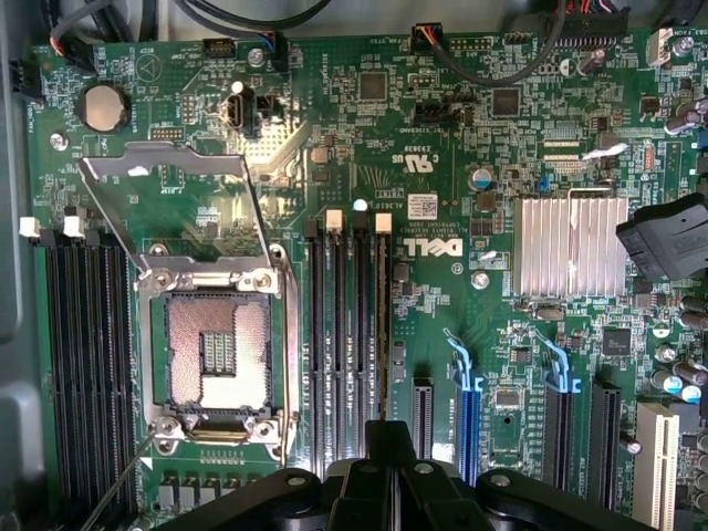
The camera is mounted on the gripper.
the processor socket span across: 0.05 m
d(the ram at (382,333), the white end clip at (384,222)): 0.05 m
